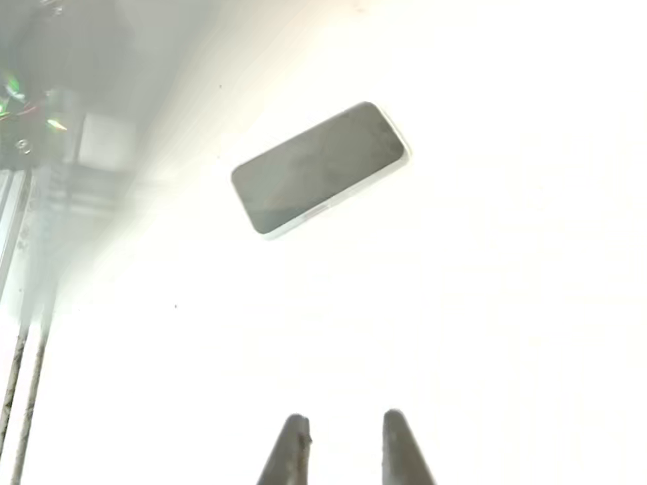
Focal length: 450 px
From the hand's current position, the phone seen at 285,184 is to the left.
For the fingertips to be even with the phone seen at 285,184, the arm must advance 28.7 centimetres.
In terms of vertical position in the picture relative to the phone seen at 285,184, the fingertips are further down.
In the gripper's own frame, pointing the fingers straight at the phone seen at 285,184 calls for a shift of 4.7 centimetres left and 9.1 centimetres down.
